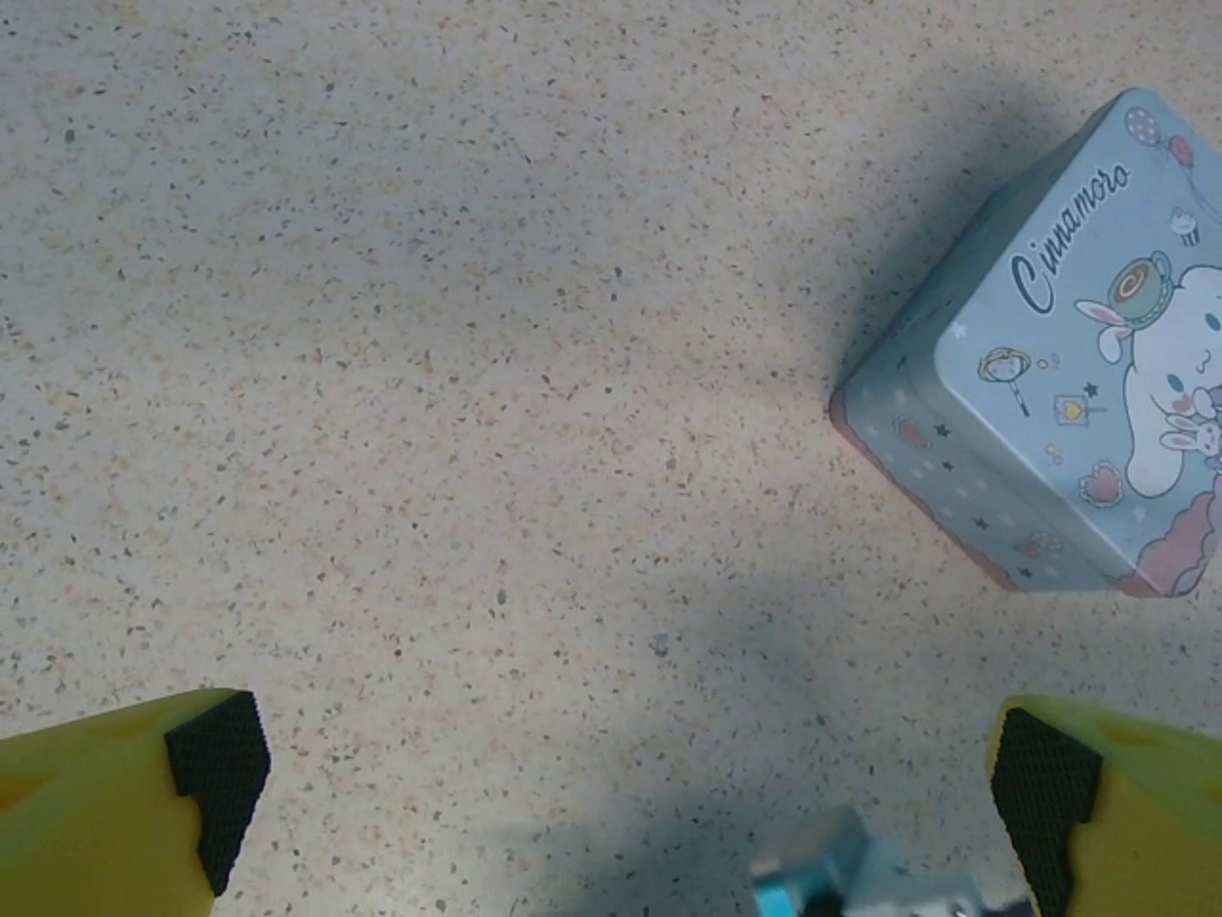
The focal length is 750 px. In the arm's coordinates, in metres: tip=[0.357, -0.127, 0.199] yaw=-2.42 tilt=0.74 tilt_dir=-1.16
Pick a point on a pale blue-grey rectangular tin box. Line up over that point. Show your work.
Pale blue-grey rectangular tin box: at (1037, 396)
Going straight down, the gripper lands at: (484, 662)
Gap right in the picture ≈ 0.180 m
Gap up in the picture ≈ 0.091 m
Picture right, in the arm's axes = (cos(yaw), sin(yaw)) = (cos(-2.42), sin(-2.42)) = (-0.751, -0.661)
Picture up, in the arm's axes = (-sin(yaw), cos(yaw)) = (0.661, -0.751)
Move = gap right × picture right + gap up × picture up = 0.180 × (-0.751, -0.661) + 0.091 × (0.661, -0.751) = (-0.075, -0.187) m
New position = tip + move = (0.357, -0.127) + (-0.075, -0.187) = (0.282, -0.314) m
Length of the move = √((-0.075)² + (-0.187)²) = 0.201 m
Lined up already (within 0.02 m)? 0.201 ≥ 0.02, so no
